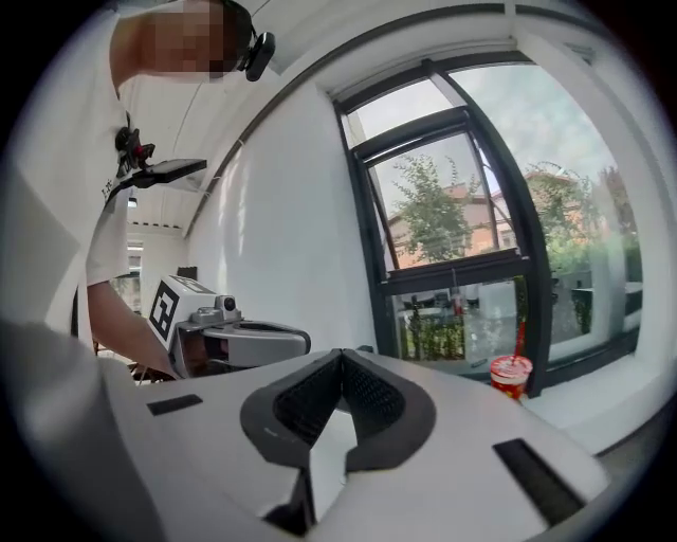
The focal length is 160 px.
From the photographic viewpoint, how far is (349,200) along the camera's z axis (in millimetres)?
757

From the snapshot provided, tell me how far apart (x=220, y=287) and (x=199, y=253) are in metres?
1.22

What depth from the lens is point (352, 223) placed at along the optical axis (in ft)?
2.44

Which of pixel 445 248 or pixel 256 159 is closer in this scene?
pixel 445 248

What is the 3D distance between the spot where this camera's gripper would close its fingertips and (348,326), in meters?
0.51

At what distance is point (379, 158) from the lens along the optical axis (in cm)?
83.5

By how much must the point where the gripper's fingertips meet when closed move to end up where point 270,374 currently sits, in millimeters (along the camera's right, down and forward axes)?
(-29, -2, -38)

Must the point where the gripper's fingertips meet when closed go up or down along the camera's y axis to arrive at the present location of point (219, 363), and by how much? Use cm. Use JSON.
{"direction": "down", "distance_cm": 4.3}

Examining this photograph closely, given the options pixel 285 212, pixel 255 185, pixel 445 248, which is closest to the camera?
pixel 445 248

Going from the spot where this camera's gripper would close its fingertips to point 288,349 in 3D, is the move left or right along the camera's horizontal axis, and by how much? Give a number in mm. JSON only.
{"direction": "left", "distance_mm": 44}

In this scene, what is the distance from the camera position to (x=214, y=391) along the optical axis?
1.86 inches

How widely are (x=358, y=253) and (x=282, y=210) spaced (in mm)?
474

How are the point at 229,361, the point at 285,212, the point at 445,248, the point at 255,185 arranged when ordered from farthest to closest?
the point at 255,185
the point at 285,212
the point at 445,248
the point at 229,361

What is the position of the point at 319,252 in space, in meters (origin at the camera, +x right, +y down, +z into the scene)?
(-0.089, -0.087, 0.660)

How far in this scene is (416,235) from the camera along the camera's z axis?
0.77 metres

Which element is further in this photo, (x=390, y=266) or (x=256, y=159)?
(x=256, y=159)

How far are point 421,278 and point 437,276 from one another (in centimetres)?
7.2

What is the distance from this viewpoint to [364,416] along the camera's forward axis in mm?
78

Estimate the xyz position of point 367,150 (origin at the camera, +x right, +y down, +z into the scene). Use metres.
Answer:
(0.157, -0.734, 0.814)

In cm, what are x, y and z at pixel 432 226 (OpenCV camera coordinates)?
(45.9, -24.0, 73.0)

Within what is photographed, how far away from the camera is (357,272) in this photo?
0.70m

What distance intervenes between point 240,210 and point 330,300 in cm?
109.7

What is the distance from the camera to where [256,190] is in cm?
99.0

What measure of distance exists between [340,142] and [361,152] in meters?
0.14

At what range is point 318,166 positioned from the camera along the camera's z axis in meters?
0.68

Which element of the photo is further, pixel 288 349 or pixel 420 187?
pixel 420 187

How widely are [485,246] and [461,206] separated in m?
0.22
